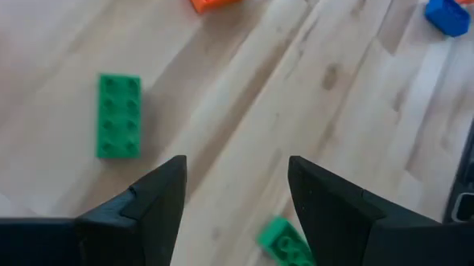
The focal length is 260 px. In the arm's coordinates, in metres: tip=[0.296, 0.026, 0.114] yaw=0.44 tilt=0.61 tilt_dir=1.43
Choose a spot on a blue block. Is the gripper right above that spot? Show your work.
Blue block: at (447, 16)
Going straight down, the gripper lands at: (177, 166)
Gap right in the image ≈ 0.378 m
Gap up in the image ≈ 0.209 m
Image right, in the arm's axes = (cos(yaw), sin(yaw)) = (cos(0.44), sin(0.44)) = (0.905, 0.426)
Image up, in the arm's axes = (-sin(yaw), cos(yaw)) = (-0.426, 0.905)
Move = gap right × image right + gap up × image up = 0.378 × (0.905, 0.426) + 0.209 × (-0.426, 0.905) = (0.253, 0.350) m
Target = tip + move = (0.296, 0.026) + (0.253, 0.350) = (0.549, 0.376) m
Distance to move = √(0.253² + 0.350²) = 0.432 m
Lined up (within 0.02 m)? 0.432 ≥ 0.02, so no
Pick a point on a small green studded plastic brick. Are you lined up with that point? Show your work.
Small green studded plastic brick: at (118, 126)
Going straight down, the gripper lands at: (177, 166)
Gap right in the image ≈ -0.051 m
Gap up in the image ≈ 0.030 m
Image right, in the arm's axes = (cos(yaw), sin(yaw)) = (cos(0.44), sin(0.44)) = (0.905, 0.426)
Image up, in the arm's axes = (-sin(yaw), cos(yaw)) = (-0.426, 0.905)
Move = gap right × image right + gap up × image up = -0.051 × (0.905, 0.426) + 0.030 × (-0.426, 0.905) = (-0.059, 0.005) m
Target = tip + move = (0.296, 0.026) + (-0.059, 0.005) = (0.237, 0.031) m
Distance to move = √((-0.059)² + 0.005²) = 0.059 m
Lined up (within 0.02 m)? 0.059 ≥ 0.02, so no
